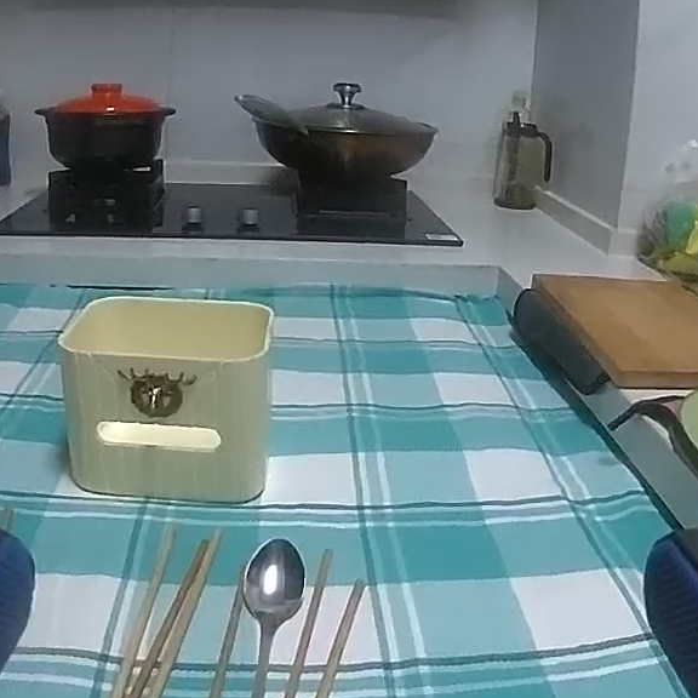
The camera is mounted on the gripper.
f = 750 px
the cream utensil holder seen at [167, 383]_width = 0.159 m.
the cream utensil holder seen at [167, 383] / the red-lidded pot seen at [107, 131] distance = 0.784 m.
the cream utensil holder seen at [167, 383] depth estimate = 0.534 m.
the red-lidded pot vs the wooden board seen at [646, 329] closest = The wooden board.
